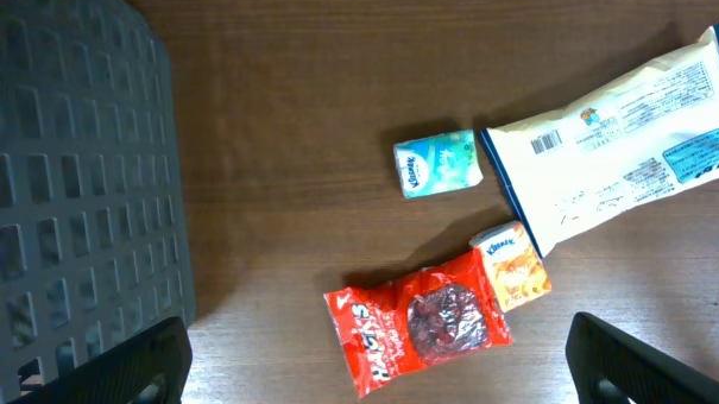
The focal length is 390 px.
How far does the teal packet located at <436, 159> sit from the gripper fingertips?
The fingertips are 27.1 cm from the teal packet located at <436, 159>.

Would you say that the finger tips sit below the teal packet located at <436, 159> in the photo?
Yes.

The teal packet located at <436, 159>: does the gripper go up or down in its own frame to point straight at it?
For pointing at the teal packet located at <436, 159>, the required vertical shift in the gripper's frame is down.

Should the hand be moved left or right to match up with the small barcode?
Right, judging by the image.

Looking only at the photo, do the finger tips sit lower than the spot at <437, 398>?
No.

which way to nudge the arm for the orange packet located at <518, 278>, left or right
That's right.

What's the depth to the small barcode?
35.2 cm.

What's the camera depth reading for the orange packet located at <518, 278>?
That's 36.8 cm.

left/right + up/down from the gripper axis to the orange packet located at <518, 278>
In gripper coordinates, pointing the fingers straight at the orange packet located at <518, 278> calls for a shift of 13.1 cm right and 15.7 cm down.

